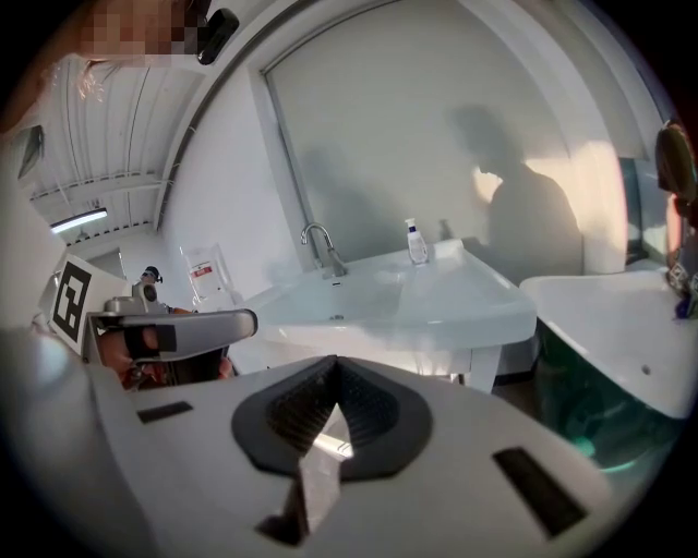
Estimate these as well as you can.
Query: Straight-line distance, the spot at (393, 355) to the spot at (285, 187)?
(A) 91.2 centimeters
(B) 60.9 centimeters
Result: A
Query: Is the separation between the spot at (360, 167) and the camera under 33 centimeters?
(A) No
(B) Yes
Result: A
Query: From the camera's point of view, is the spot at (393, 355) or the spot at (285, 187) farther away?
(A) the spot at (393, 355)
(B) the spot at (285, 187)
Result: B
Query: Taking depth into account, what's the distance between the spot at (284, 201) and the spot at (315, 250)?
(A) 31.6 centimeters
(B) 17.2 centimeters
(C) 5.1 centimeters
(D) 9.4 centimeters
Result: A
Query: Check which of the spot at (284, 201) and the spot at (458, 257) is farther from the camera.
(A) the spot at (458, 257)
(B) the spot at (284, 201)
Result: B
